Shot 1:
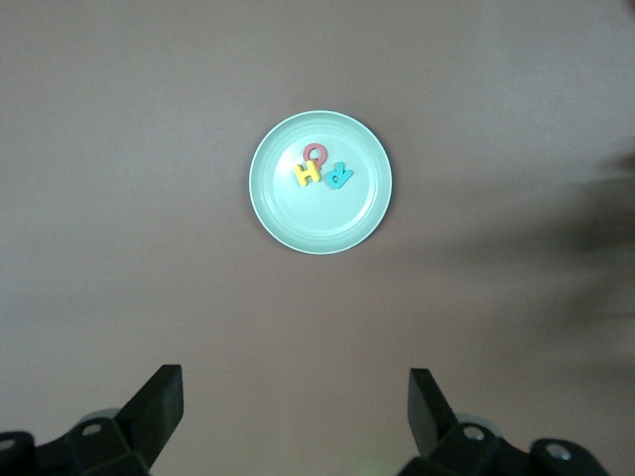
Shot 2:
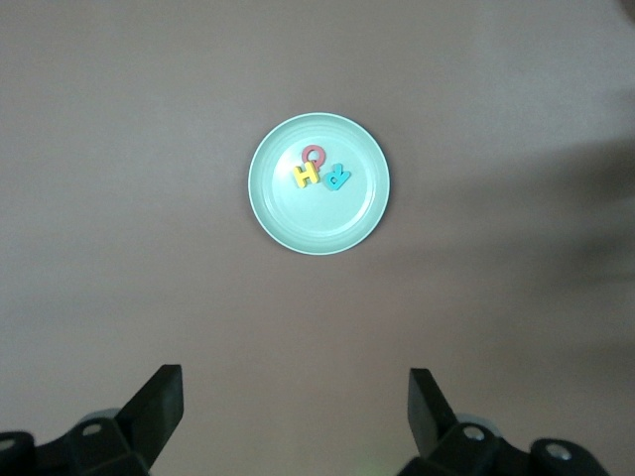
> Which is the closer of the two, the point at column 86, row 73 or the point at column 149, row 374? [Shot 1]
The point at column 86, row 73
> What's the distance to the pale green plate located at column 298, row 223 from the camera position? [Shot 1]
56.8 cm
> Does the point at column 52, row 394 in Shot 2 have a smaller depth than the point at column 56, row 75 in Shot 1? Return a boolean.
False
